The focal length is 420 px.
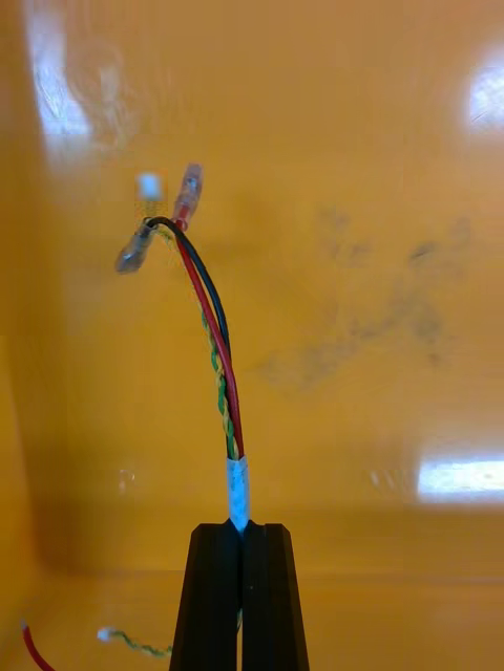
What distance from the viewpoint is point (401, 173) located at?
14.4 cm

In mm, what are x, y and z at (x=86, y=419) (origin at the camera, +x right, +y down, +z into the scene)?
(-66, 36, 174)

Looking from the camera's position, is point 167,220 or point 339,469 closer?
point 167,220

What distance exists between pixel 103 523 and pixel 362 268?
0.16 metres

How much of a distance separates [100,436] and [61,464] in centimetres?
2.3

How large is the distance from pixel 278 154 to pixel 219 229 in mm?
33

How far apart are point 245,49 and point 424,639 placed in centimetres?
24.0

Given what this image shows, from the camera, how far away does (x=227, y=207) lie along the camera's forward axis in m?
0.15

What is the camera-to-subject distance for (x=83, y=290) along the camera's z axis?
158mm

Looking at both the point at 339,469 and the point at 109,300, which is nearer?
the point at 109,300

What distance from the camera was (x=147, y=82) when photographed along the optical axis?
0.14m

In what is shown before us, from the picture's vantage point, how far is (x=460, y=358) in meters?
0.17

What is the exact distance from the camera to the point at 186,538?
0.19m

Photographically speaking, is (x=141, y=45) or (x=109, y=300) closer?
(x=141, y=45)

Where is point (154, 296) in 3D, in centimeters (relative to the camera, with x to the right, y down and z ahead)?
(-3.4, -1.5, 15.8)

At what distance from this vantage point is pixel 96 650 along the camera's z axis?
6.54 inches

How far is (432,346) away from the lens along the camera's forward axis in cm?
16.3
